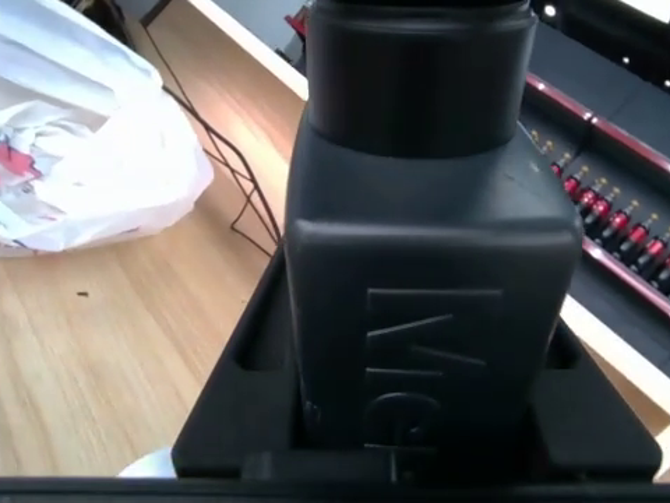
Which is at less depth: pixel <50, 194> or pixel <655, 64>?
Pixel <50, 194>

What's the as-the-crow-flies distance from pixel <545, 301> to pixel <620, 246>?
75.3 inches

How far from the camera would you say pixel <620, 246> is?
65.3 inches

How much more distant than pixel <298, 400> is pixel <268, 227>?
20.1 inches

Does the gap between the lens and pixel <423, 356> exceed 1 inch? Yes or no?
Yes

